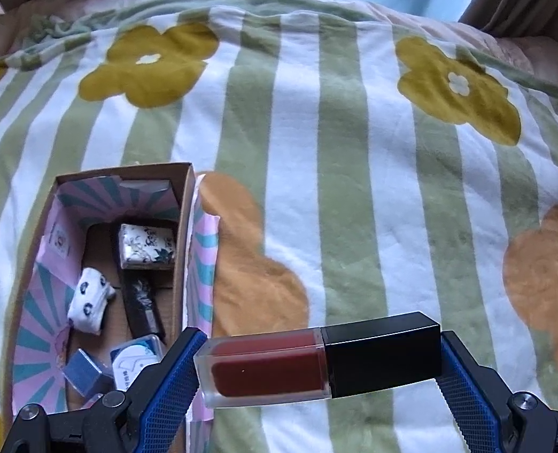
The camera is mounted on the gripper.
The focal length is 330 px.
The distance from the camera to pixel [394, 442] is 270 millimetres.
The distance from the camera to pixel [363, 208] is 410 millimetres.
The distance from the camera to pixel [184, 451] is 185 millimetres.
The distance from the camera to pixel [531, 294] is 354 millimetres.
